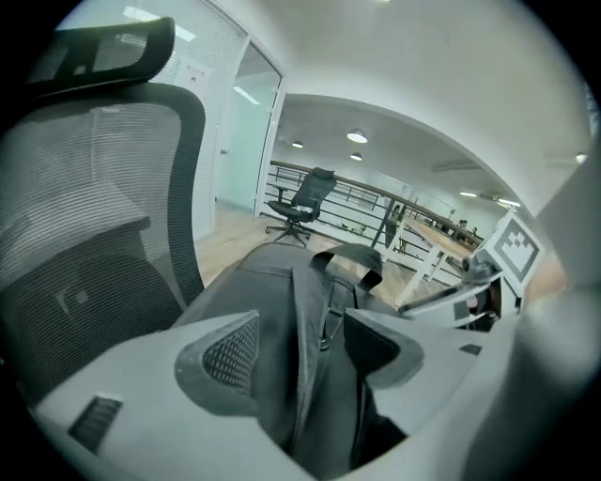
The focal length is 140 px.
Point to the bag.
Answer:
[281, 281]

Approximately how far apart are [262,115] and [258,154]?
0.615 m

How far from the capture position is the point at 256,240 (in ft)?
5.637

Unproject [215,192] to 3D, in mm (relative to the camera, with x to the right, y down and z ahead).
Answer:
(-960, -549, 1401)

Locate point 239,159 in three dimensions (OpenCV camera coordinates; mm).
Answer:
(-1012, -1353, 2043)

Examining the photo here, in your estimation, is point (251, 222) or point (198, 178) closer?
point (198, 178)

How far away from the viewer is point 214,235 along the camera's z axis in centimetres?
153.0

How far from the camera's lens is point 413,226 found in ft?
4.498

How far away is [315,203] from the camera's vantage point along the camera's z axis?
175.5 cm

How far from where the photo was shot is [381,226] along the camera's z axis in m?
1.989

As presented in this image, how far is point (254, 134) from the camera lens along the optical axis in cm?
182.3

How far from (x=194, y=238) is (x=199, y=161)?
0.789 meters

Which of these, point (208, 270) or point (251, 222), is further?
point (251, 222)

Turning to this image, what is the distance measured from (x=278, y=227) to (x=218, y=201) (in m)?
1.477

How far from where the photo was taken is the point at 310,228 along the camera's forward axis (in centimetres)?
243.2

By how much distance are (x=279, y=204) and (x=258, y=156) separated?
3.307ft

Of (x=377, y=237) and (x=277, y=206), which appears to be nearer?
(x=277, y=206)

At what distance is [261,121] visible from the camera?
5.615 feet
